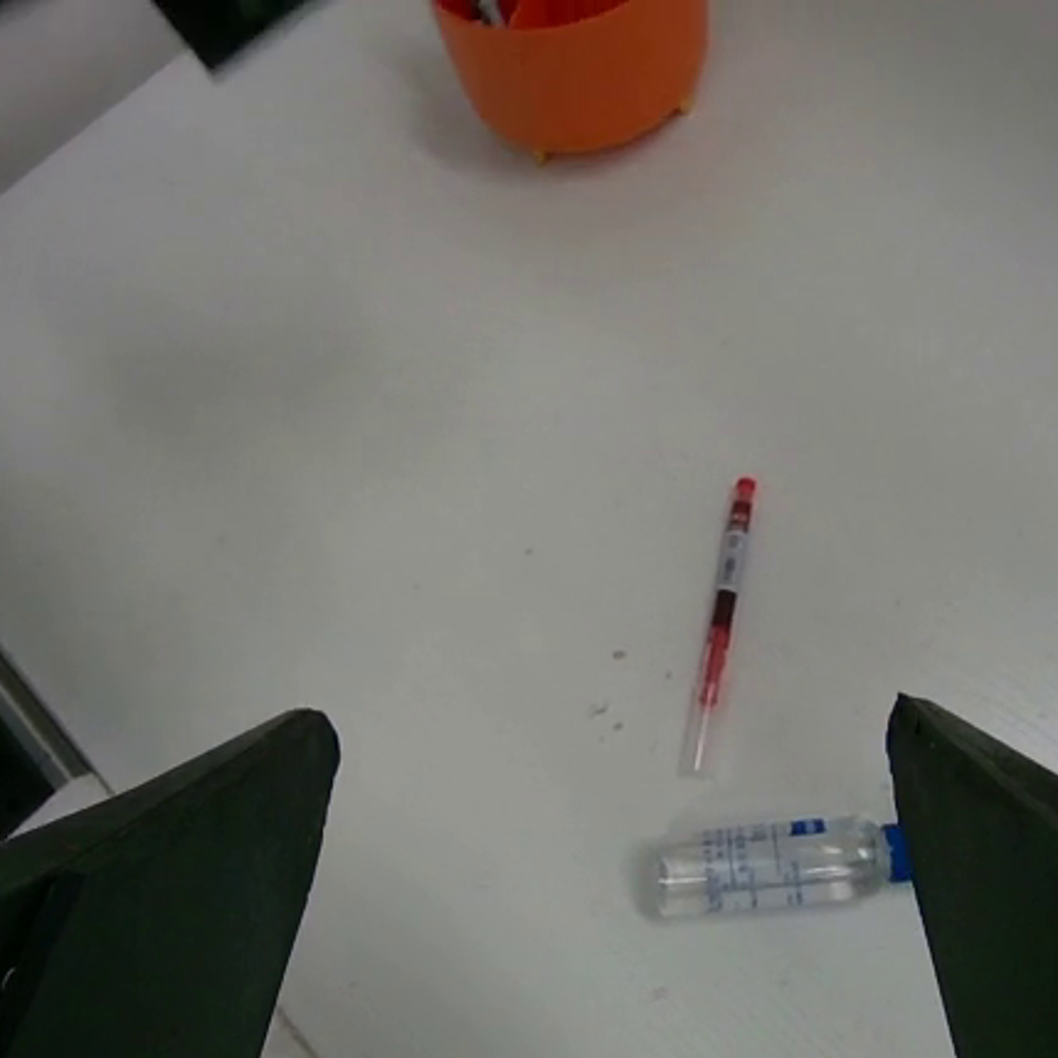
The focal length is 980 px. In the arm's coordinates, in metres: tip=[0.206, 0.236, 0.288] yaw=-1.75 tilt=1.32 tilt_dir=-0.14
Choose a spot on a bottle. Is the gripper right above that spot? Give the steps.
Bottle: at (812, 861)
Where the gripper would land: (730, 933)
Gap right in the picture ≈ 0.034 m
Gap up in the picture ≈ 0.022 m
Picture right, in the arm's axes = (cos(yaw), sin(yaw)) = (cos(-1.75), sin(-1.75)) = (-0.178, -0.984)
Picture up, in the arm's axes = (-sin(yaw), cos(yaw)) = (0.984, -0.178)
Move = gap right × picture right + gap up × picture up = 0.034 × (-0.178, -0.984) + 0.022 × (0.984, -0.178) = (0.016, -0.037) m
Goal = tip + move = (0.206, 0.236) + (0.016, -0.037) = (0.222, 0.199) m
Distance to move = √(0.016² + (-0.037)²) = 0.040 m
Lined up (within 0.02 m)? 0.040 ≥ 0.02, so no
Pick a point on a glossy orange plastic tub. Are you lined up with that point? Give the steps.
Glossy orange plastic tub: at (580, 75)
Where the gripper would land: (730, 933)
Gap right in the picture ≈ -0.052 m
Gap up in the picture ≈ 0.405 m
Picture right, in the arm's axes = (cos(yaw), sin(yaw)) = (cos(-1.75), sin(-1.75)) = (-0.178, -0.984)
Picture up, in the arm's axes = (-sin(yaw), cos(yaw)) = (0.984, -0.178)
Move = gap right × picture right + gap up × picture up = -0.052 × (-0.178, -0.984) + 0.405 × (0.984, -0.178) = (0.408, -0.021) m
Goal = tip + move = (0.206, 0.236) + (0.408, -0.021) = (0.614, 0.215) m
Distance to move = √(0.408² + (-0.021)²) = 0.409 m
Lined up (within 0.02 m)? 0.409 ≥ 0.02, so no
